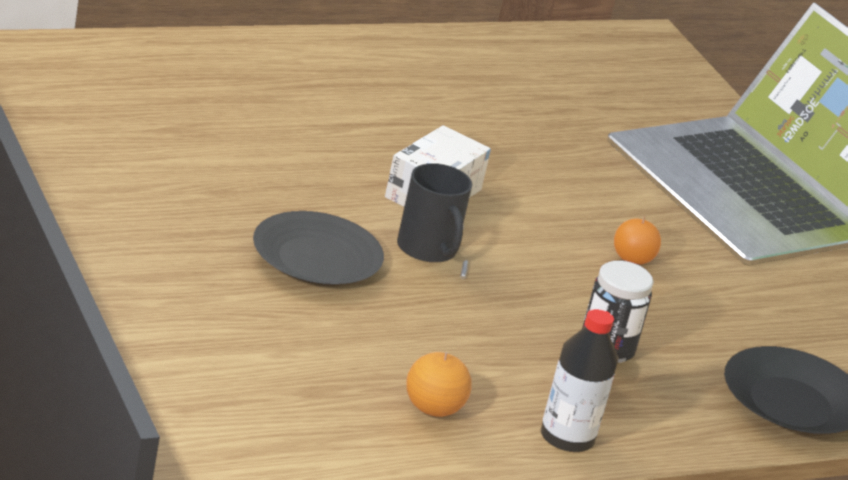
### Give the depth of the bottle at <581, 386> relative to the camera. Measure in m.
Around 2.77 meters.

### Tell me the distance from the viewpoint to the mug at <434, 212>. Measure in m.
Around 3.07 meters.

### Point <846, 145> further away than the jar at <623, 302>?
Yes.

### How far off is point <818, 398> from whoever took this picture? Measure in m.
Around 3.01 meters.

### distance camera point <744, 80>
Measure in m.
Around 5.58 meters.

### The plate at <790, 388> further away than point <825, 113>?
No.

